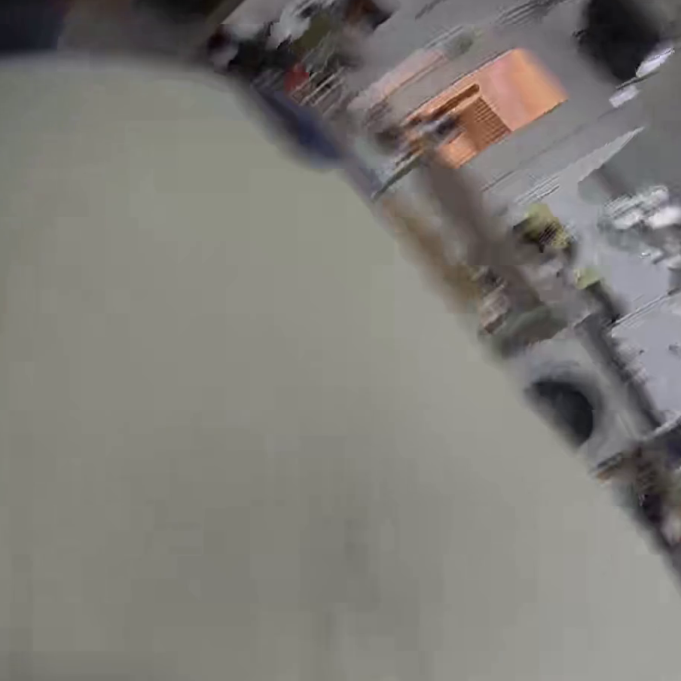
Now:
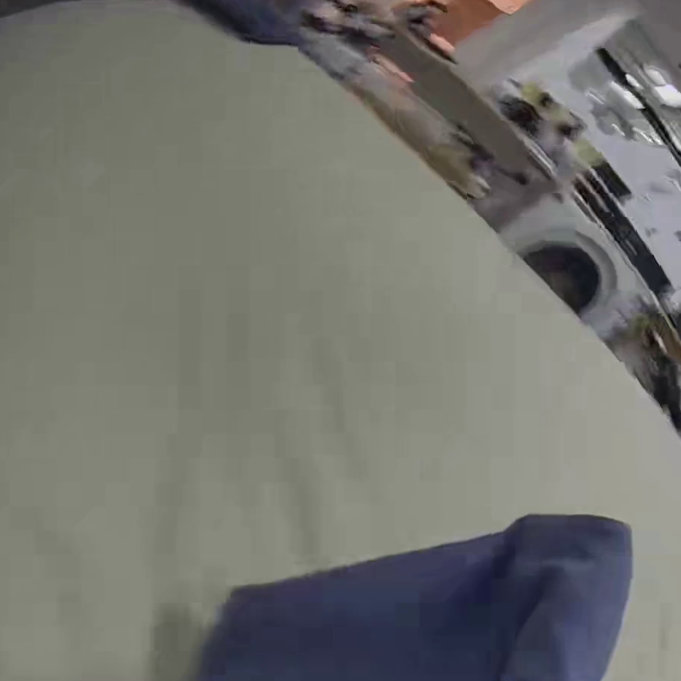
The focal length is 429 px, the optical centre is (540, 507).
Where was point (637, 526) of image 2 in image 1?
[633, 659]
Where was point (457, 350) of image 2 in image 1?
[502, 511]
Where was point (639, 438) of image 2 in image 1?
[634, 574]
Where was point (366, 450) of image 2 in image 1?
[449, 609]
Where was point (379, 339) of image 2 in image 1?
[450, 506]
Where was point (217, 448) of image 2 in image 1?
[352, 610]
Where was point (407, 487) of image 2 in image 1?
[476, 639]
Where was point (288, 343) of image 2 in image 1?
[391, 515]
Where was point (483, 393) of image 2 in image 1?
[521, 549]
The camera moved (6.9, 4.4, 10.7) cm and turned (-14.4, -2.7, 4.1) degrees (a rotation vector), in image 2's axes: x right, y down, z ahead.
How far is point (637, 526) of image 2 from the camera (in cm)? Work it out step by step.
Match in image 1: (633, 659)
Lens distortion: too large to triangulate
Depth ≈ 74.2 cm
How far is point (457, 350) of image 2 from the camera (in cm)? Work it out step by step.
Match in image 1: (502, 511)
Lens distortion: too large to triangulate
Depth ≈ 48.4 cm
